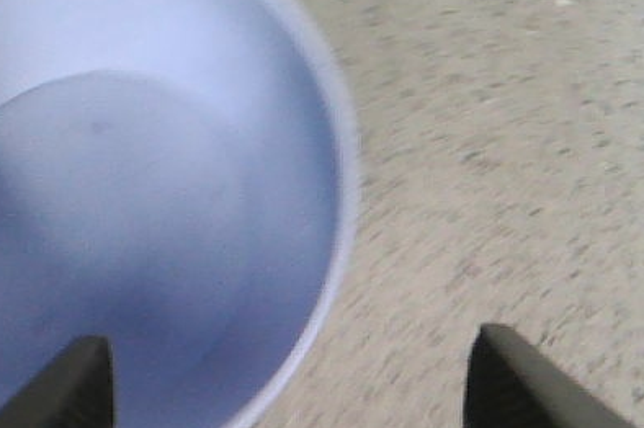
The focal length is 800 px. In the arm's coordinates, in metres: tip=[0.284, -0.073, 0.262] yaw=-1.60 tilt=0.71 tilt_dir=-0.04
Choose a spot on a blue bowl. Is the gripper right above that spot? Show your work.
Blue bowl: at (67, 123)
Going straight down, the gripper lands at: (295, 427)
Error right in the picture: about -0.074 m
Error up in the picture: about 0.099 m
Picture right, in the arm's axes = (cos(yaw), sin(yaw)) = (cos(-1.60), sin(-1.60)) = (-0.029, -1.000)
Picture up, in the arm's axes = (-sin(yaw), cos(yaw)) = (1.000, -0.029)
Move = error right * picture right + error up * picture up = -0.074 * (-0.029, -1.000) + 0.099 * (1.000, -0.029) = (0.101, 0.071) m
New position = tip + move = (0.284, -0.073) + (0.101, 0.071) = (0.385, -0.002) m
Length of the move = sqrt(0.101^2 + 0.071^2) = 0.123 m
Lined up (within 0.02 m)? 0.123 >= 0.02, so no
